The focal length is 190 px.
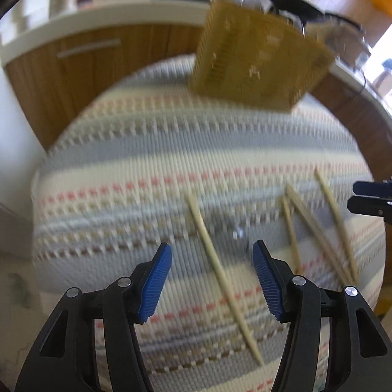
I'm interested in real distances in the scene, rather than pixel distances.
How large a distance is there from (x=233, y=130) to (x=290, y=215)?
0.13 m

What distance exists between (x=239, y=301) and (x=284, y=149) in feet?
0.68

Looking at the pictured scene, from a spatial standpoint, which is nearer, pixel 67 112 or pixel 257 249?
pixel 257 249

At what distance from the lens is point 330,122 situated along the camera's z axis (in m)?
0.31

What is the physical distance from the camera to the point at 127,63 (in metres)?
0.32

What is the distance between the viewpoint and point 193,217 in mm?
175

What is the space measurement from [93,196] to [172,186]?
8.1cm

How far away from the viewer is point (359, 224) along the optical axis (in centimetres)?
22.3

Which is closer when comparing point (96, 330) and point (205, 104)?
point (96, 330)

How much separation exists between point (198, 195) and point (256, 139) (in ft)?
0.39

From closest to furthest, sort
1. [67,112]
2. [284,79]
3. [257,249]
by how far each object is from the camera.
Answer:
[257,249] → [284,79] → [67,112]

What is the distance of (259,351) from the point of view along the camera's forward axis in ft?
0.43

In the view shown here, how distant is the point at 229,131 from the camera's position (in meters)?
0.23

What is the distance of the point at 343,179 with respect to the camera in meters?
0.25

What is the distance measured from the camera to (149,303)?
7.5cm

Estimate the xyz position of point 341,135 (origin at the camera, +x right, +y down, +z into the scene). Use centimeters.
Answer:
(32.5, -14.1, 30.8)

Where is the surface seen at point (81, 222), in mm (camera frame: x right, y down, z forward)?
(-110, 24, 151)
